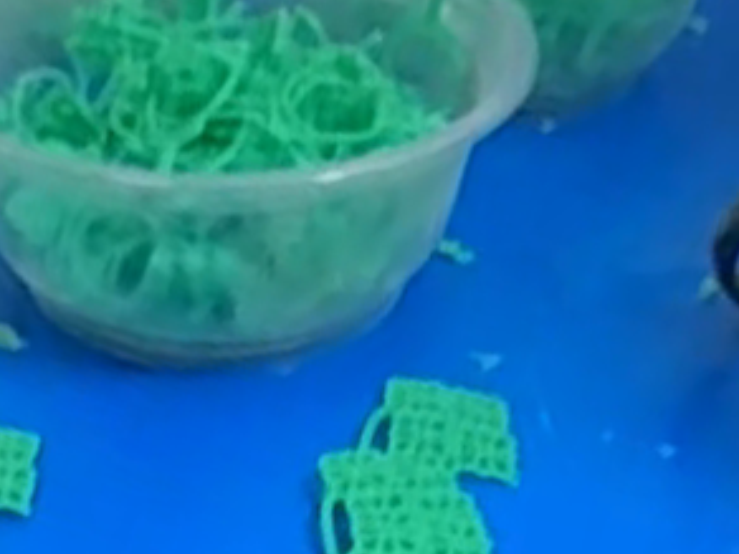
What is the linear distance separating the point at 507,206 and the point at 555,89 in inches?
1.84

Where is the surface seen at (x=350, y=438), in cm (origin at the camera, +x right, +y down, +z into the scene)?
(-0.4, 3.2, 36.0)

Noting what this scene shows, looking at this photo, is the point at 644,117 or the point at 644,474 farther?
the point at 644,117

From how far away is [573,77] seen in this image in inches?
18.50

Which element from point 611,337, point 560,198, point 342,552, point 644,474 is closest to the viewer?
point 342,552

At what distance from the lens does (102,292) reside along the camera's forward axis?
1.226 feet

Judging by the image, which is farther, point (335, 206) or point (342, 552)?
point (335, 206)

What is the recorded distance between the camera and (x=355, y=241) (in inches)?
14.91

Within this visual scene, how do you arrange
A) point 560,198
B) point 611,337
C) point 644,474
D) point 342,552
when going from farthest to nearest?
point 560,198
point 611,337
point 644,474
point 342,552

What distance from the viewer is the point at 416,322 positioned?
0.40m

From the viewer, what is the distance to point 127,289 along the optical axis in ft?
1.21

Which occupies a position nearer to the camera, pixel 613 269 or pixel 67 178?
pixel 67 178

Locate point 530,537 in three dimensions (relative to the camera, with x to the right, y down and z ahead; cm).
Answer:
(3.0, 4.9, 34.2)

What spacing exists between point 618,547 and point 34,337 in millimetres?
132

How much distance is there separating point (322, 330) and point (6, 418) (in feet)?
0.23

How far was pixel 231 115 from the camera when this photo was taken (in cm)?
37.4

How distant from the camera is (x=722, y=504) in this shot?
358 mm

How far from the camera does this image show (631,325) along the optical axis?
1.346 ft

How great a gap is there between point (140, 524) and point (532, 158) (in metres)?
0.17

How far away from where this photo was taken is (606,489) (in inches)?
14.10

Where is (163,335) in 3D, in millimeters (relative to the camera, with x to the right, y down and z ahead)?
(-43, 12, 373)

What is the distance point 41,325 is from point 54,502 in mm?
58

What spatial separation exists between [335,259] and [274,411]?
0.115 feet
